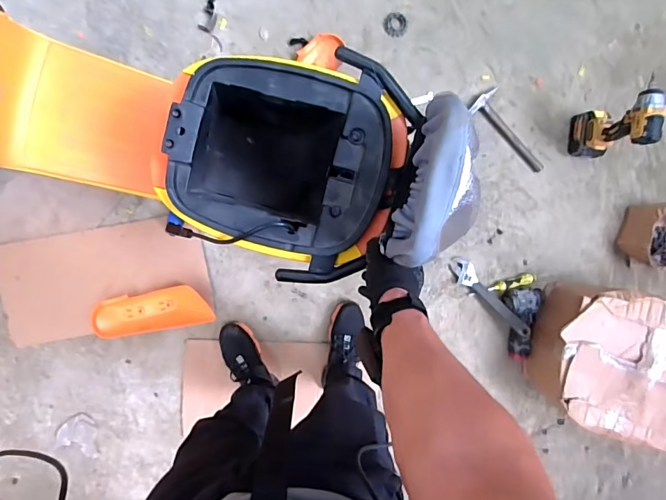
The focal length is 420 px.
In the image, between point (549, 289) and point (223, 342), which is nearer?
point (223, 342)

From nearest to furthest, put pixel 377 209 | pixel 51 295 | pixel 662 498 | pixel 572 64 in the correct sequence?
pixel 377 209, pixel 51 295, pixel 572 64, pixel 662 498

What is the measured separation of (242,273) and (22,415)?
749 mm

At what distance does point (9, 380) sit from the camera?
1155mm

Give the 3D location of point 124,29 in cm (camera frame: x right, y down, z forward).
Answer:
(-57.2, -60.5, 111.2)

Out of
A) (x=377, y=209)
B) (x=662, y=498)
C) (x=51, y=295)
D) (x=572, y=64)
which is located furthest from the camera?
(x=662, y=498)

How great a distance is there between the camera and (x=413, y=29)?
3.901 ft

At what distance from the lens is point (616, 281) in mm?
1355

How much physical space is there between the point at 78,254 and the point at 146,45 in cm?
60.3

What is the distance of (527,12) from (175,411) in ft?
5.05

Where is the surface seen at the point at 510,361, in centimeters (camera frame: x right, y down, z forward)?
(52.7, 33.3, 130.0)

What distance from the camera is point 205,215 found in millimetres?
596

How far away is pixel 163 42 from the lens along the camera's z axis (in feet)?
3.61

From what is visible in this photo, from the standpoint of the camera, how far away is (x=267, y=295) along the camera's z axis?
47.99 inches

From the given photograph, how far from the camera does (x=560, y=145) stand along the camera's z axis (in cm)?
126.6

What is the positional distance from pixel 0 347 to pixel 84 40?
2.908 feet

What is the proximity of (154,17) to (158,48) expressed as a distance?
0.09m

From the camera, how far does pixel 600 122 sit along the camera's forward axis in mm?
1190

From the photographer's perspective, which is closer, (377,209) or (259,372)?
(377,209)

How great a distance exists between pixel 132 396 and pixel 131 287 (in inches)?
12.40

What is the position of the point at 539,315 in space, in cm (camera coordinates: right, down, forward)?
(59.4, 18.9, 126.1)

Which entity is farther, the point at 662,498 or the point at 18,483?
the point at 662,498

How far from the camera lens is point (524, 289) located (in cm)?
127.0
